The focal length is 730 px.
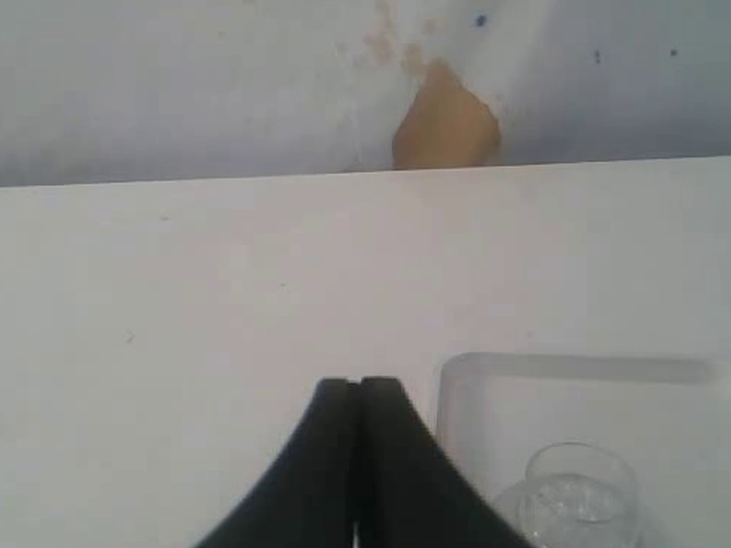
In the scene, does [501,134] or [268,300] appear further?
[501,134]

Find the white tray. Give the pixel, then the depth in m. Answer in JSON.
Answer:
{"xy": [678, 391], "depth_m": 0.417}

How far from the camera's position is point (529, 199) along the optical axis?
0.634 metres

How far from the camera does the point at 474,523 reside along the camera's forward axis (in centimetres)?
7.7

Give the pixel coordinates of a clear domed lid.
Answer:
[575, 502]

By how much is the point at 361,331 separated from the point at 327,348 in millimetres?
27

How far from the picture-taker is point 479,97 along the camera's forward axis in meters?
0.703

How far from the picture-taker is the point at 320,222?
62.8cm

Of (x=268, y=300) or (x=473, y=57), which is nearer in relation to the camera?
(x=268, y=300)

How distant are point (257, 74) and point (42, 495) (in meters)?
0.442

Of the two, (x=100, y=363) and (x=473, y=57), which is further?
(x=473, y=57)

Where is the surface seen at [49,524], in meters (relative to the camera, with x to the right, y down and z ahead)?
(-0.156, 0.124, 0.371)

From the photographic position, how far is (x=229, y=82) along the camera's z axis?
27.65 inches

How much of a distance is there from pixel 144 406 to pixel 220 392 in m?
0.045

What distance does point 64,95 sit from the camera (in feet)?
2.345

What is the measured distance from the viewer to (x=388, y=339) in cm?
47.9

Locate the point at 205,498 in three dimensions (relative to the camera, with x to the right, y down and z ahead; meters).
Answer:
(-0.081, 0.113, 0.378)

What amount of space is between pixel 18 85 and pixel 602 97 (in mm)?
570

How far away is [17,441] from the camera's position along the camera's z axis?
42.4 centimetres
